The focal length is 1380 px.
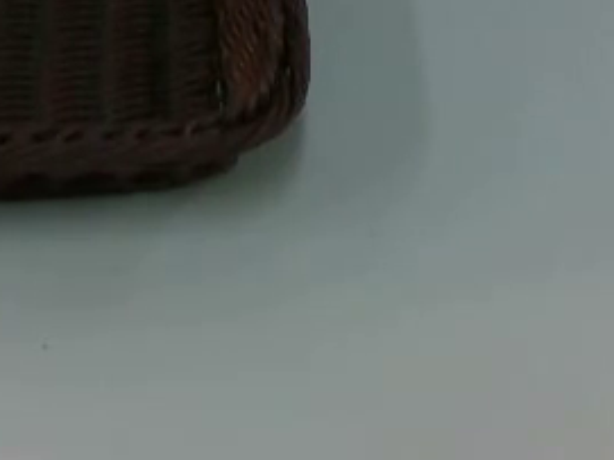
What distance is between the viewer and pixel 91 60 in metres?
0.536

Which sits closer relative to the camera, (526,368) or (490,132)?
(526,368)

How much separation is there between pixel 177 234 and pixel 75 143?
64mm

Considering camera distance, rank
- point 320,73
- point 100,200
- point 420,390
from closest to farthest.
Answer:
point 420,390 < point 100,200 < point 320,73

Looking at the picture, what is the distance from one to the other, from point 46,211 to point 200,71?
83 millimetres

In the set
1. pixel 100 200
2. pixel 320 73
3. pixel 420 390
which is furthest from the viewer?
pixel 320 73

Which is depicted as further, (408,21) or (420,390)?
(408,21)

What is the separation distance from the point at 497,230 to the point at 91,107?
0.157m

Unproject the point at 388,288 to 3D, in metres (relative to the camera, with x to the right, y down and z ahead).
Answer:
(0.028, 0.020, 0.478)

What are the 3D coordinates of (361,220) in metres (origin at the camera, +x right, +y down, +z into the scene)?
(0.019, -0.003, 0.498)

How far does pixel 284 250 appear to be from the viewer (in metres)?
0.490

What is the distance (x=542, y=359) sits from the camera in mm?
460

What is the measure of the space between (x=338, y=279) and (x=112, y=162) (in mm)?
90

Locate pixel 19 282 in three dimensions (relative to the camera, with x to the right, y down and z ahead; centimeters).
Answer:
(-10.2, 1.9, 48.2)

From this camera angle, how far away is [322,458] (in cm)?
43.6

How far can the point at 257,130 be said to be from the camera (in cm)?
44.9

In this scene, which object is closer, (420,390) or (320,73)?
(420,390)

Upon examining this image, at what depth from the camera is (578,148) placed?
0.519m

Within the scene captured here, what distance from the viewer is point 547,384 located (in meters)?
0.454

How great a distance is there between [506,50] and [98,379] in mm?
213

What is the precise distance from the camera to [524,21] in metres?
0.563

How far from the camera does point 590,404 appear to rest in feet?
1.473

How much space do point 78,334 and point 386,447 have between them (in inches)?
4.38
